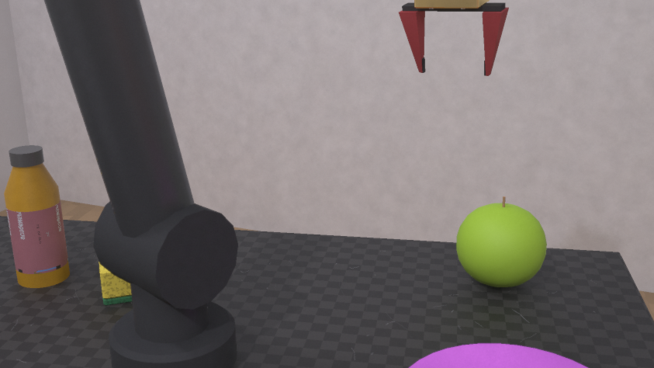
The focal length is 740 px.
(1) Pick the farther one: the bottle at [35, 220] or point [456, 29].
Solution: Point [456, 29].
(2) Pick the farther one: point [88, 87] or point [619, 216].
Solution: Point [619, 216].
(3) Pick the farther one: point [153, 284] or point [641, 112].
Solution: Point [641, 112].
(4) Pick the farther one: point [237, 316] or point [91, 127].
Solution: Point [237, 316].
